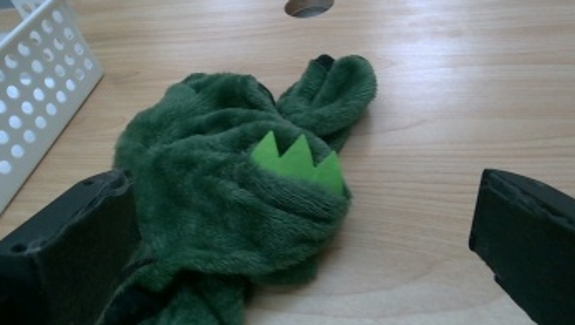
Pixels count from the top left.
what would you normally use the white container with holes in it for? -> it's normally used for storing or carrying things.
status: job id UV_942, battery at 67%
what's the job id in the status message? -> it's UV_942
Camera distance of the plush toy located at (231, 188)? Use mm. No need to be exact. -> 174 mm.
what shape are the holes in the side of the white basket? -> they're round.
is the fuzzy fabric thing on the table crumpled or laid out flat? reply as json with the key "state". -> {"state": "crumpled"}
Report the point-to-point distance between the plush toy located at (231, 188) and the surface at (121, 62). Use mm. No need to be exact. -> 254 mm.
